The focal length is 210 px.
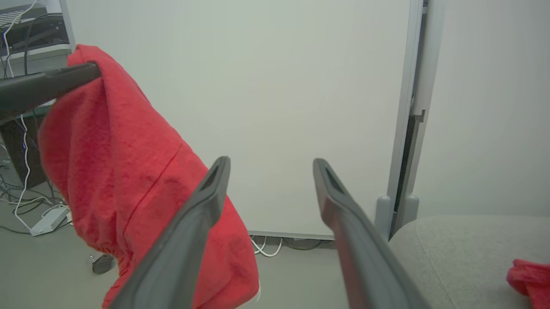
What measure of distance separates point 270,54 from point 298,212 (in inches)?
19.54

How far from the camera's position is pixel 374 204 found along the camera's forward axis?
0.658 metres

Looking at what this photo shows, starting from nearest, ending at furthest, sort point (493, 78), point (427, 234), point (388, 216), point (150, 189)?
point (150, 189), point (427, 234), point (493, 78), point (388, 216)

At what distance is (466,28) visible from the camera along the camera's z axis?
46.7 centimetres

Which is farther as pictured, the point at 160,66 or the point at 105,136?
the point at 160,66

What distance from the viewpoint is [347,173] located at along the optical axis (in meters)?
0.634

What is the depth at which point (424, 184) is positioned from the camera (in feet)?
2.024

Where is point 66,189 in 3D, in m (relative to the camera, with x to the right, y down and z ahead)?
(-0.148, 0.026, 0.144)

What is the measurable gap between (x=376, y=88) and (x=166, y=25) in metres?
0.593

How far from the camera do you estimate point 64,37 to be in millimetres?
646

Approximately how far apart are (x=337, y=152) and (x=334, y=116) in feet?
0.356

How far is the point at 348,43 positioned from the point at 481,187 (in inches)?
22.53

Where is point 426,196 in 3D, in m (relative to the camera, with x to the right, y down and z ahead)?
(0.469, 0.134, 0.630)

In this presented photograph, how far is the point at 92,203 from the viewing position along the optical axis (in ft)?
0.465

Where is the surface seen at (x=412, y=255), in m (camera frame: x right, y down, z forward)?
(0.228, 0.169, 0.334)

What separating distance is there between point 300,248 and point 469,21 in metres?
0.815

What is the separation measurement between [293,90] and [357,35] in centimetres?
20.1

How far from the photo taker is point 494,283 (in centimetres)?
23.6

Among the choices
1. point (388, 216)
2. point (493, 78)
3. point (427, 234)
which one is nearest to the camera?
point (427, 234)

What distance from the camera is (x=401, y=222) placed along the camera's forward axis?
0.665 meters

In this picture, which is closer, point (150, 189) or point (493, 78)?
point (150, 189)

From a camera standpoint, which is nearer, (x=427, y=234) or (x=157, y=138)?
(x=157, y=138)

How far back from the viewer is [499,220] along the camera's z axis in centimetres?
34.8
